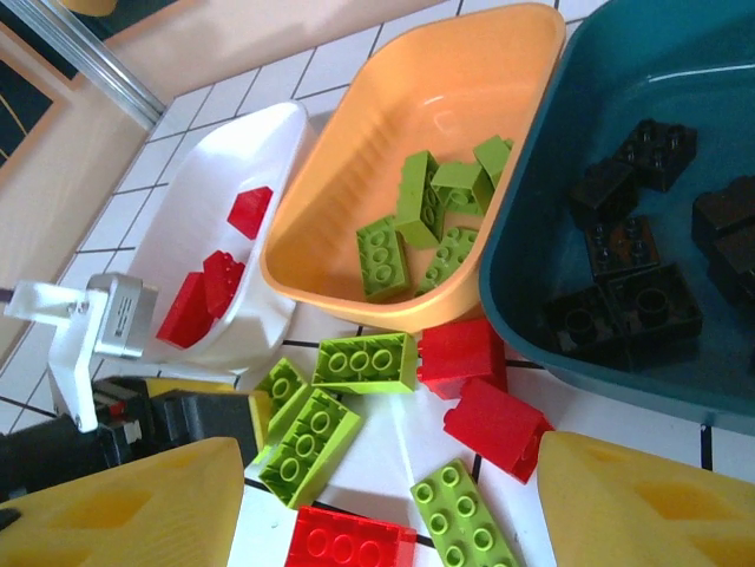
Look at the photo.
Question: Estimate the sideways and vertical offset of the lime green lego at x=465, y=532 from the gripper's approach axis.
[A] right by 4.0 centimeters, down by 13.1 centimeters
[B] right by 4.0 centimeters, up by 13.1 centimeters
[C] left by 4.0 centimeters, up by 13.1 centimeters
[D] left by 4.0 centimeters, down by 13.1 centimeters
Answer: A

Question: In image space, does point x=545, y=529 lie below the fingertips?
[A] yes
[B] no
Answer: A

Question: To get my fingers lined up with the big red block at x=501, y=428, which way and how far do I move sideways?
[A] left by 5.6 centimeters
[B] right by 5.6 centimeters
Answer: B

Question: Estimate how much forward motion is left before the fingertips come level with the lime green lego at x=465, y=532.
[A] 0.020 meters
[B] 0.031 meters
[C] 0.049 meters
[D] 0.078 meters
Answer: D

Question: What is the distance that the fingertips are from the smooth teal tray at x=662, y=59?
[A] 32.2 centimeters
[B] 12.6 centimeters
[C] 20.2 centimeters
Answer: A

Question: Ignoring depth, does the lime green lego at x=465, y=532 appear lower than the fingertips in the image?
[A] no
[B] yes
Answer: B

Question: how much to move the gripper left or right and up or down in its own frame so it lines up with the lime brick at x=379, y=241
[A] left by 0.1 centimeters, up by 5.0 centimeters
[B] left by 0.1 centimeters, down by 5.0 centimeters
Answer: B

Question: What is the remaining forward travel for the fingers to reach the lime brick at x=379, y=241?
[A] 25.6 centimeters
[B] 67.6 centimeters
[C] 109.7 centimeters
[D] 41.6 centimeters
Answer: A

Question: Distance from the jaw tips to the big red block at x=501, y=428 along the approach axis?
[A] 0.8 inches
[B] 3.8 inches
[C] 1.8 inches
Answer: B

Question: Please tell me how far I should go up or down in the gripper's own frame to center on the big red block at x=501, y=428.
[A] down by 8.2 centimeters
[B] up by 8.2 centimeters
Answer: A

